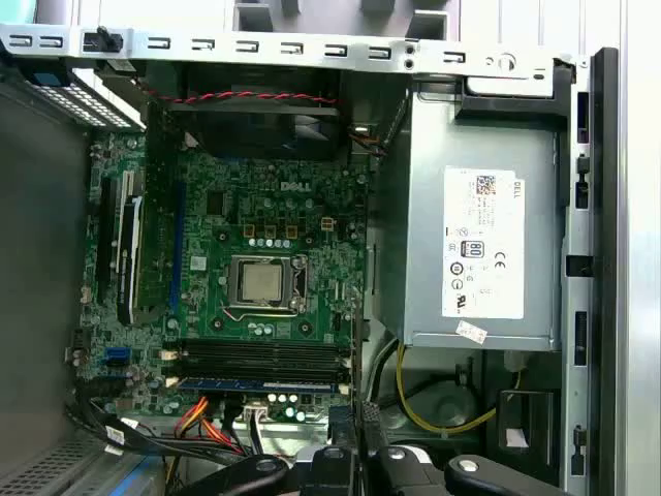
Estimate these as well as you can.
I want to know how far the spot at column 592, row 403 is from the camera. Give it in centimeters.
The depth is 20.0 centimeters.
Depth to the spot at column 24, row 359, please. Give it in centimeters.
It's 29.1 centimeters away.
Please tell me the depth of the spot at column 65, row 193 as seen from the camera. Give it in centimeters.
I'd say 32.9 centimeters.
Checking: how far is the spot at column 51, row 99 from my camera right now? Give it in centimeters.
About 29.0 centimeters from the camera.
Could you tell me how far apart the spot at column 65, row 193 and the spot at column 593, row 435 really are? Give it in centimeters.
approx 39.2 centimeters
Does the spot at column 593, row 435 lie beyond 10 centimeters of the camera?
yes
